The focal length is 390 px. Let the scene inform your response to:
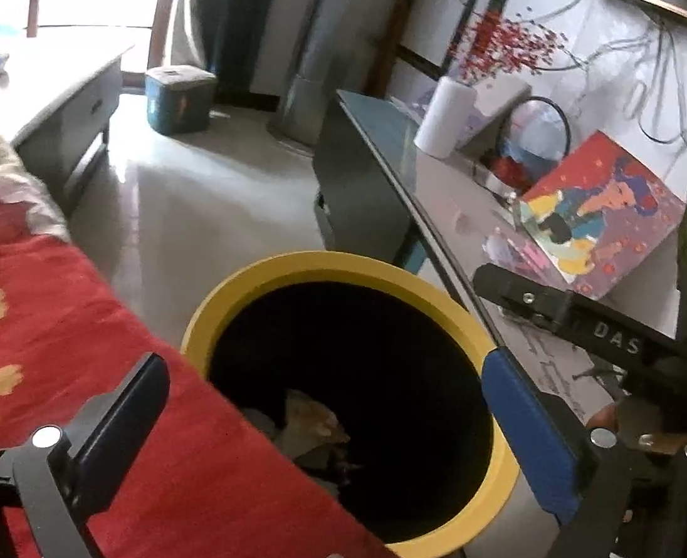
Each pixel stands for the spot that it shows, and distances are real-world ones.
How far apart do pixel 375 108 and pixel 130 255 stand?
818 mm

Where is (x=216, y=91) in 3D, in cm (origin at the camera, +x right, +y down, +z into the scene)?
(-60.4, -89.6, 162.7)

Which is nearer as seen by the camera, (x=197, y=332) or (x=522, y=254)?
(x=197, y=332)

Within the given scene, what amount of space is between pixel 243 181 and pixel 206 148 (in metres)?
0.282

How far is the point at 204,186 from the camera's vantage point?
1254 millimetres

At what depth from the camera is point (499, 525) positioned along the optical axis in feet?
1.117

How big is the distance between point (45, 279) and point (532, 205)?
836 mm

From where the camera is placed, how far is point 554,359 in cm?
48.0

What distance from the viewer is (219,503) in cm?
12.1

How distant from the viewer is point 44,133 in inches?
23.30

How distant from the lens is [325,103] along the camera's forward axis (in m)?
1.574

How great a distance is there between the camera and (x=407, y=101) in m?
1.477

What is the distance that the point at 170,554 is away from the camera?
0.098 meters

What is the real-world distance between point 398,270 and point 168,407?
0.867ft

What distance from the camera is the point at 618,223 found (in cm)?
60.1

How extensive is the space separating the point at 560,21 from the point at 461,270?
2.603 ft

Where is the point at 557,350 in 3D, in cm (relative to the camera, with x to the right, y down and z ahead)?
(31.2, 10.8, 49.6)

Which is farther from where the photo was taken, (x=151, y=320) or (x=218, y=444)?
(x=151, y=320)

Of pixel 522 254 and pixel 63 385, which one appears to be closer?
pixel 63 385

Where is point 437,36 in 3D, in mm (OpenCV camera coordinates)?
(385, -944, 1270)

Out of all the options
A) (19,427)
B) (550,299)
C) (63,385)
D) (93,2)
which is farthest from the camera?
(93,2)

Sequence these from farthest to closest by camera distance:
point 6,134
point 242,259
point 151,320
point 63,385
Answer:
point 242,259 → point 151,320 → point 6,134 → point 63,385

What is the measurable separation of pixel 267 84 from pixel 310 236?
104.6 centimetres
